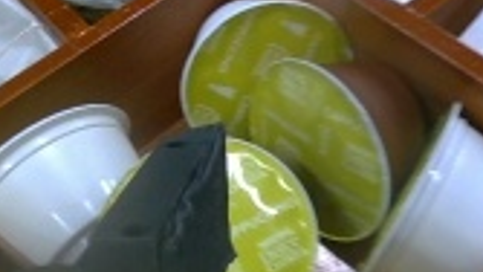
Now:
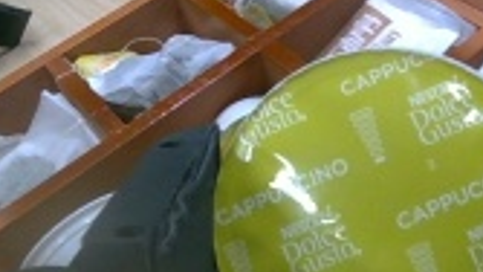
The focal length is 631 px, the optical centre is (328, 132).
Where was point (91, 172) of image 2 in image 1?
[47, 82]
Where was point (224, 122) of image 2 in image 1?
[214, 23]
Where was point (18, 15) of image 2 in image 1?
out of view
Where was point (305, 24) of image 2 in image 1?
out of view
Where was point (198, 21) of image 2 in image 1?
out of view
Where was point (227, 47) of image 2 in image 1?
out of view
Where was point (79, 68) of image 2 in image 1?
out of view
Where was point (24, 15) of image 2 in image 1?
out of view
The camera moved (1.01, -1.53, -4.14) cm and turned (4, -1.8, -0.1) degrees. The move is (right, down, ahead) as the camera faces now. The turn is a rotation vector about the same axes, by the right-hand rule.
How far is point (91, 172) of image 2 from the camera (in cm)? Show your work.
In image 1: (47, 82)
Lens distortion: small
Without the rotation = (47, 82) rotated by (-4, 1.8, 0.1) degrees = (71, 126)
Parallax in y = 126 − 172 = -46 px
Pixels from centre = 126 − 132 = -6 px
Depth = (focal length × move down − pixels from centre × move ahead) ÷ parallax = (631 × (-1.53) − (-6) × (-4.14)) ÷ (-46) = (-965.43 − 24.84) ÷ (-46) = -990.27 ÷ (-46) = 21.5 cm
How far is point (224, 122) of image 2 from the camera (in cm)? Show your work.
In image 1: (214, 23)
Lens distortion: small
Without the rotation = (214, 23) rotated by (-4, 1.8, 0.1) degrees = (236, 68)
Parallax in y = 68 − 122 = -54 px
Pixels from centre = 68 − 132 = -64 px
Depth = (focal length × move down − pixels from centre × move ahead) ÷ parallax = (631 × (-1.53) − (-64) × (-4.14)) ÷ (-54) = (-965.43 − 264.96) ÷ (-54) = -1230.39 ÷ (-54) = 22.8 cm
